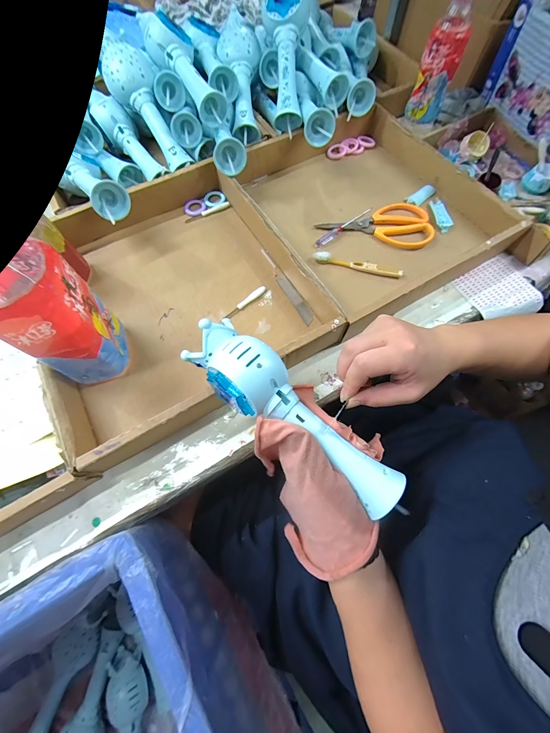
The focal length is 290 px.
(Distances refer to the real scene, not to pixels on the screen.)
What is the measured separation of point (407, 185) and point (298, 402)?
0.522m

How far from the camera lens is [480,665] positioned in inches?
7.11

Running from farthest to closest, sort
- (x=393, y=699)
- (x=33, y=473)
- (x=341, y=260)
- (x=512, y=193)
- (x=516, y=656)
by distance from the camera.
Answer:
(x=512, y=193) > (x=341, y=260) > (x=33, y=473) > (x=393, y=699) > (x=516, y=656)

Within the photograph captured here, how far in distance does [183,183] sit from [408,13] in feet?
1.958

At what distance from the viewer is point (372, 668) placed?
239mm

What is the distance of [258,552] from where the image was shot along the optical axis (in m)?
0.402

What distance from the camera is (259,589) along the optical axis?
0.392m

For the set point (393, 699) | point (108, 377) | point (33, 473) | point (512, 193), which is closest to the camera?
point (393, 699)

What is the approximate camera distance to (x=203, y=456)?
0.351m

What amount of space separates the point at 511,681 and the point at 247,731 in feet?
1.096

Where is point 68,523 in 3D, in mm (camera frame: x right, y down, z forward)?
(-232, 177, 323)

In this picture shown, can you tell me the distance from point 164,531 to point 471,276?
59.0 centimetres

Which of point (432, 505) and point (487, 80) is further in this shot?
point (487, 80)

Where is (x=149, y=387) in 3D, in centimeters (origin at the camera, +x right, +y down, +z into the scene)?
(-16.7, 2.8, 38.2)

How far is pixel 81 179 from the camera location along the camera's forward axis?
17.18 inches

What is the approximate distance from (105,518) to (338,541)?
0.259 meters

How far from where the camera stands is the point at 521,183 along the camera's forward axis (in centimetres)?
52.8

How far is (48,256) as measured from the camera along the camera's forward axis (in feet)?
0.866

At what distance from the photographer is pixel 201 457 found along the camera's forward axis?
1.148ft

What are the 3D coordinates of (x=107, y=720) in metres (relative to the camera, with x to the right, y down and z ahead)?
(-0.304, 0.641, 0.519)

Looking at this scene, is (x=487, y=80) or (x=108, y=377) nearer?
(x=108, y=377)

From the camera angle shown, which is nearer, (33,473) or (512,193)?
(33,473)

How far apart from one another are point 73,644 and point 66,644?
11 mm
